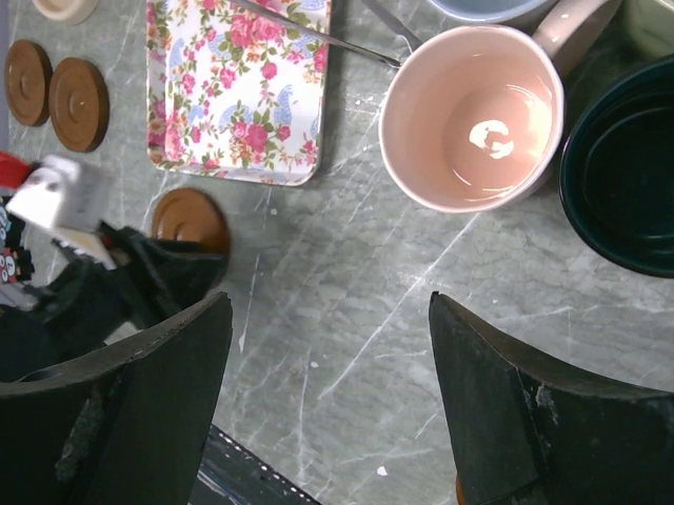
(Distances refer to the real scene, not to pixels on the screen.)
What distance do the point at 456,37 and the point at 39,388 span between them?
207 mm

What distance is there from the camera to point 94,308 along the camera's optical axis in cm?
28.7

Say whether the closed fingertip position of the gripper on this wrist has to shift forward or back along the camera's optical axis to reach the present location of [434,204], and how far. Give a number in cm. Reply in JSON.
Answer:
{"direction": "forward", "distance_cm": 5.9}

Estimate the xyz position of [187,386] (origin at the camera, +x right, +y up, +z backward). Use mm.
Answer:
(-41, -36, -108)

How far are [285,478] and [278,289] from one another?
19.3cm

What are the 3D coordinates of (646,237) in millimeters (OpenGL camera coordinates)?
(170, 7, -231)

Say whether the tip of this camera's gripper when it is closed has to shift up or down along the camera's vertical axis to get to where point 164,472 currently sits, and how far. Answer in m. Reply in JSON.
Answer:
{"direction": "down", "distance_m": 0.033}

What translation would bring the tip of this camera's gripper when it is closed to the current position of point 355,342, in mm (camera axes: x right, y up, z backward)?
(14, -59, -199)

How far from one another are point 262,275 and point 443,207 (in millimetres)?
228

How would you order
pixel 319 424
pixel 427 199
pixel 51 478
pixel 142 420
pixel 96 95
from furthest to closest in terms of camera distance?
pixel 96 95
pixel 319 424
pixel 427 199
pixel 142 420
pixel 51 478

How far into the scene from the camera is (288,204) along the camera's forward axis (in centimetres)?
36.5

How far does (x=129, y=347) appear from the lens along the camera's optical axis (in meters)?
0.093

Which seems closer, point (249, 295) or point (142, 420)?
point (142, 420)

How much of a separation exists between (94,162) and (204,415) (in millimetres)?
496

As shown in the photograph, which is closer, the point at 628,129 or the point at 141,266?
the point at 628,129

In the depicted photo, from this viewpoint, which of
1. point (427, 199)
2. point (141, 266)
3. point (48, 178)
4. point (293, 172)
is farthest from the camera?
point (293, 172)

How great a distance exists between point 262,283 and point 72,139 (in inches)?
13.12

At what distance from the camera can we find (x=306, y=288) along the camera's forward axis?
367 millimetres

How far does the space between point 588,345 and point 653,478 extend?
249mm

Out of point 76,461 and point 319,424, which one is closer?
point 76,461

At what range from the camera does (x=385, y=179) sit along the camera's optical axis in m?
0.315

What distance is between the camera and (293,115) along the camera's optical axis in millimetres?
346

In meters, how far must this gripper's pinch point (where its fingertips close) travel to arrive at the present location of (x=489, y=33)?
0.142

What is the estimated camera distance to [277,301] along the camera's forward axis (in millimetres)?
386

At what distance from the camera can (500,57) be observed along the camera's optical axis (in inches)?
8.32

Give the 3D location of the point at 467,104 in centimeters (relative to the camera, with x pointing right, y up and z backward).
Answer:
(7.9, 9.5, -26.7)

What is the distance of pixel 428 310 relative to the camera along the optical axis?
31.2cm
